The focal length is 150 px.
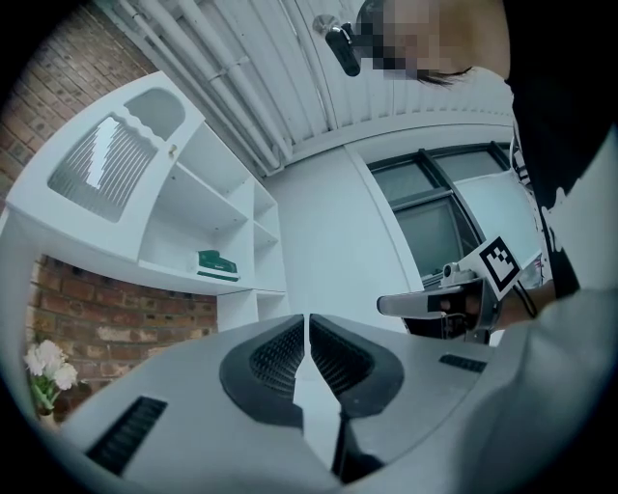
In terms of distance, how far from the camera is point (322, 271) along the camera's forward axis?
1.08 meters

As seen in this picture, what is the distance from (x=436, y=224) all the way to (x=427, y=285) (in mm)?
686

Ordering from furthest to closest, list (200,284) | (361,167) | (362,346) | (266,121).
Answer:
(361,167) → (266,121) → (200,284) → (362,346)

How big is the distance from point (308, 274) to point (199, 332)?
789mm

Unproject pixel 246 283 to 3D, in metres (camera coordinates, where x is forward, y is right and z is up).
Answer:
(0.522, -0.240, -0.144)

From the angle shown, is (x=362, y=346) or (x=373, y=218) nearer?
(x=362, y=346)

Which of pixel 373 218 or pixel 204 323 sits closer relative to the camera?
pixel 204 323

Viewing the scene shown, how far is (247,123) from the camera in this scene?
923mm

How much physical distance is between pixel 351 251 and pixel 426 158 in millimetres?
1639

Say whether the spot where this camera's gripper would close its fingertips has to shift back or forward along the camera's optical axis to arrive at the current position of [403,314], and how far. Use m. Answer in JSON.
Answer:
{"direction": "forward", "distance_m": 0.035}

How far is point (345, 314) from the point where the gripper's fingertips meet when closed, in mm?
948

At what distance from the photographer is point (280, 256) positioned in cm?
87.2

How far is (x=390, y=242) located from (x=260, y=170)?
1.49 m

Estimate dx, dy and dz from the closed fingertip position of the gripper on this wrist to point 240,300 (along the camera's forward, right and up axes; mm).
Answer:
(436, -290, -173)

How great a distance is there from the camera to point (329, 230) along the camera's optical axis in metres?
1.18

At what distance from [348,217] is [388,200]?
0.75 metres

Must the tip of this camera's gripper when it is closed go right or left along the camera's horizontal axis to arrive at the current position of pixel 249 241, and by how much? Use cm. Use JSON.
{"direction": "left", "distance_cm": 27.3}

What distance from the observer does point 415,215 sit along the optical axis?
4.363 feet

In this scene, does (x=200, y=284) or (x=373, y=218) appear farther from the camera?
(x=373, y=218)

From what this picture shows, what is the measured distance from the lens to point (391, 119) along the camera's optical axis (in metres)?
1.29

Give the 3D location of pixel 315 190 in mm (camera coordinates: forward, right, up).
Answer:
(1372, 55, 540)

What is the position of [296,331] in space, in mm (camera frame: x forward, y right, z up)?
(95, -9, -62)

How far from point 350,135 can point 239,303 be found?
1843 mm

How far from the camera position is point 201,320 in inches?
21.32

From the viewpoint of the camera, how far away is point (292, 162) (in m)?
1.58

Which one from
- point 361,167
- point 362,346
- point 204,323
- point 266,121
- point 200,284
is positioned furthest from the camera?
point 361,167

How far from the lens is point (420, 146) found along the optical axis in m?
1.38
